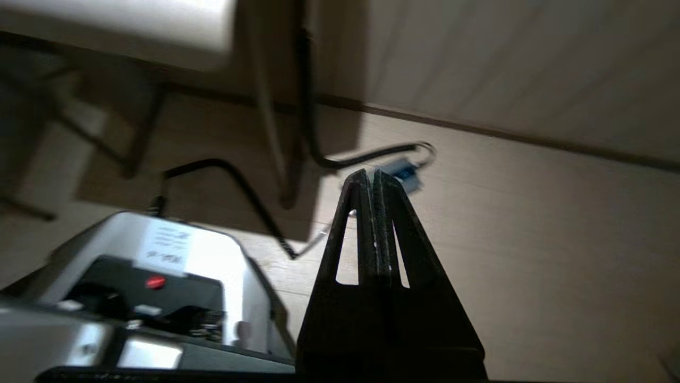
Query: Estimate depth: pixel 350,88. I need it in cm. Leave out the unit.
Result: 100.8
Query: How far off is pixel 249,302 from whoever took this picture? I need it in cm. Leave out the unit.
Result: 71.3
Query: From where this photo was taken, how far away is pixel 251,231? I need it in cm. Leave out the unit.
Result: 97.5
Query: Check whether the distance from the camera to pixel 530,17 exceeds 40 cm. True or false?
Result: true
